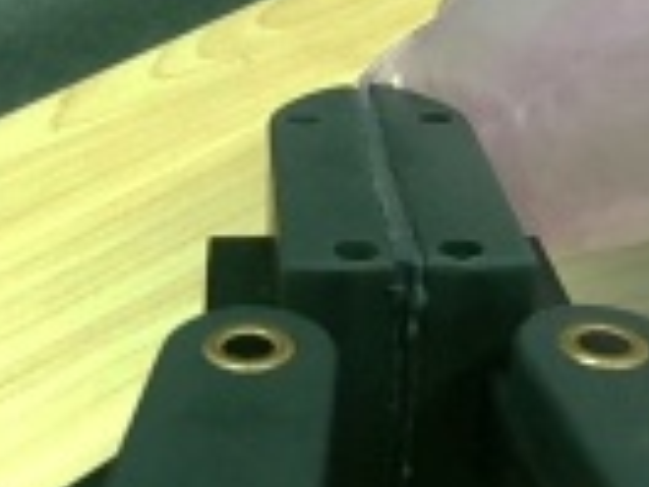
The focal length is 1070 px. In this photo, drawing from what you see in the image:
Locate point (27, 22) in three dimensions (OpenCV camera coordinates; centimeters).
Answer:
(-42.3, -31.5, 147.8)

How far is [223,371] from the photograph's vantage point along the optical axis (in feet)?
0.24

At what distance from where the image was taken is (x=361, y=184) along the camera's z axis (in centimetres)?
9.8

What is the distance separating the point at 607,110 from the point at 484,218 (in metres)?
0.04

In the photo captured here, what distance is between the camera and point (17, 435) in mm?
294

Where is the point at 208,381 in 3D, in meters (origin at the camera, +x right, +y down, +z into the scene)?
(-0.008, 0.009, 0.072)

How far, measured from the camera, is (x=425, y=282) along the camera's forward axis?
85 mm

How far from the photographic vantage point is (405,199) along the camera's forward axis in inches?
3.77

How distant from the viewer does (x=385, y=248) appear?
0.287ft

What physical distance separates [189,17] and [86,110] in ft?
3.71

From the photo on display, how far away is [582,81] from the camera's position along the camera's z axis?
124 mm

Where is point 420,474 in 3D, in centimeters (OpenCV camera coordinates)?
(0.8, 1.9, 9.0)

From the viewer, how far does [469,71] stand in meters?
0.14

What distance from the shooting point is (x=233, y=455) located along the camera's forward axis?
6.6 cm
